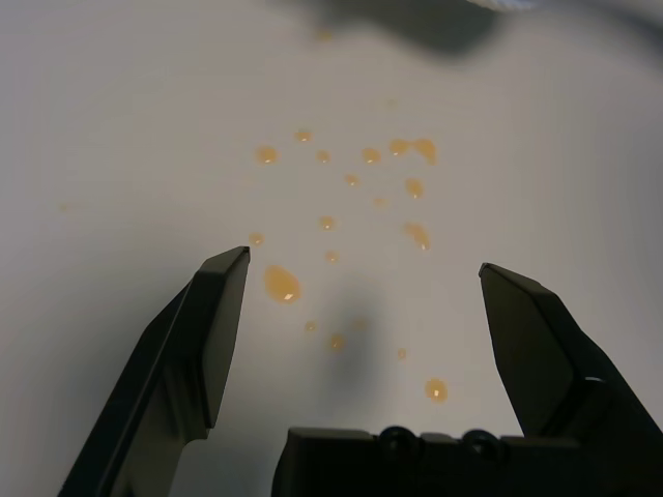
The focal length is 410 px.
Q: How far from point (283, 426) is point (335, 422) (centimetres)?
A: 2.3 centimetres
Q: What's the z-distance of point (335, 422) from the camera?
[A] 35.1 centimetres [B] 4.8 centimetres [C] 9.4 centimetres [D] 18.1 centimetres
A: D
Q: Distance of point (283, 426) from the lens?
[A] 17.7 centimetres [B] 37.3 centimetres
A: A
